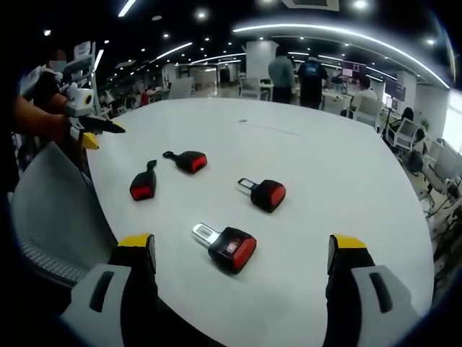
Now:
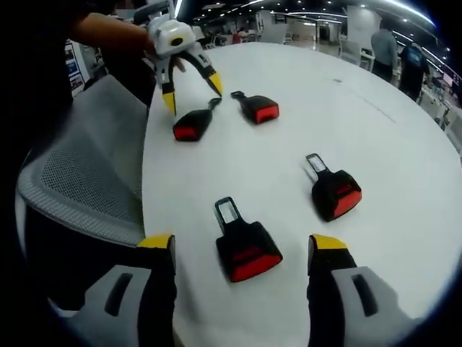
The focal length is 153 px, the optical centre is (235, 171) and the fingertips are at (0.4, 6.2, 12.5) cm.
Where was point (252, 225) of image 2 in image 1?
[226, 229]
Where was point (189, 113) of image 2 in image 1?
[136, 176]
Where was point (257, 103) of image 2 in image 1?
[189, 157]
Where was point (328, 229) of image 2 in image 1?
[273, 216]
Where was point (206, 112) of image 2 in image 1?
[149, 173]
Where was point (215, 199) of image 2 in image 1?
[189, 230]
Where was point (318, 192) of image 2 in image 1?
[255, 198]
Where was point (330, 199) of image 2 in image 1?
[266, 196]
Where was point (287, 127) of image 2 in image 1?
[217, 169]
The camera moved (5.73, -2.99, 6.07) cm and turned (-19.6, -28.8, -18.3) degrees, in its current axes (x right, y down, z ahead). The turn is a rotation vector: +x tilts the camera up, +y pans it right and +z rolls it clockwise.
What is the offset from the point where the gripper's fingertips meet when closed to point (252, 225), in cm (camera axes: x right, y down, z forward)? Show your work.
Match in image 1: (226, 229)
Lens distortion: too large to triangulate
Depth ≈ 13.1 cm
Right of the camera ≈ 1.5 cm
Down from the camera ≈ 4.8 cm
From the fingertips = (right, down, depth) − fingertips = (1.5, 4.8, 13.1) − (0.4, 6.2, 12.5) = (1.1, -1.4, 0.6) cm
Is that point where the fingertips would close? maybe
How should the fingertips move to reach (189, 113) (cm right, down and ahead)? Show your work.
Match in image 1: (136, 176)
Lens distortion: too large to triangulate
Depth ≈ 27.9 cm
Right of the camera ≈ -9.1 cm
Down from the camera ≈ -11.6 cm
From the fingertips = (right, down, depth) − fingertips = (-9.1, -11.6, 27.9) − (0.4, 6.2, 12.5) = (-9.5, -17.8, 15.4) cm
Is that point where the fingertips would close? no
